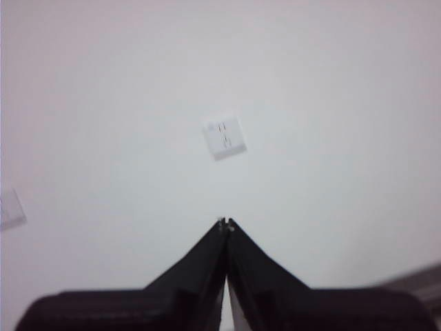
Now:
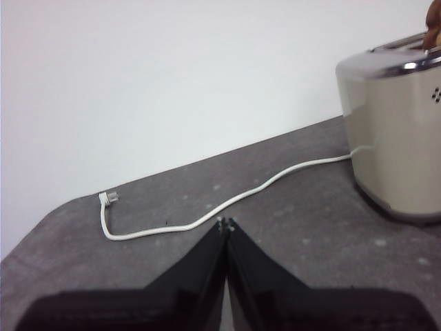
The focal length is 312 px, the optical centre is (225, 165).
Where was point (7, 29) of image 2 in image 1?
[77, 232]
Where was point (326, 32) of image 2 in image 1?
[347, 219]
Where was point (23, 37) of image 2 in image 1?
[90, 238]
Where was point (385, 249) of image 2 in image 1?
out of view
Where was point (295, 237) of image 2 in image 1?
out of view
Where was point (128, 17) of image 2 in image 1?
[180, 218]
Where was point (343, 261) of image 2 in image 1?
out of view
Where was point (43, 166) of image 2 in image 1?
out of view
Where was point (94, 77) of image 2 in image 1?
[147, 266]
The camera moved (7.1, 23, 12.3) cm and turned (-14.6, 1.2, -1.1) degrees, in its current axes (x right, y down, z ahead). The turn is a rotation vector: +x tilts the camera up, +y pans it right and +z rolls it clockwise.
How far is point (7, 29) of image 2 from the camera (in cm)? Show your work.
In image 1: (77, 232)
Lens distortion: small
Without the rotation = (77, 232) rotated by (14.6, -1.2, 1.1) degrees = (72, 149)
Disparity in y = 149 − 29 = 120 px
Pixels from centre = 149 − 165 = -16 px
Depth = (focal length × move down − pixels from centre × move ahead) / disparity = (312 × 23 − (-16) × 12.3) / 120 = (7176 − (-196.8)) / 120 = 7372.8 / 120 = 61.4 cm
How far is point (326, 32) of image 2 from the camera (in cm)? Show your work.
In image 1: (347, 219)
Lens distortion: small
Without the rotation = (347, 219) rotated by (14.6, -1.2, 1.1) degrees = (338, 141)
Disparity in y = 141 − 32 = 109 px
Pixels from centre = 141 − 165 = -24 px
Depth = (focal length × move down − pixels from centre × move ahead) / disparity = (312 × 23 − (-24) × 12.3) / 109 = (7176 − (-295.2)) / 109 = 7471.2 / 109 = 68.5 cm
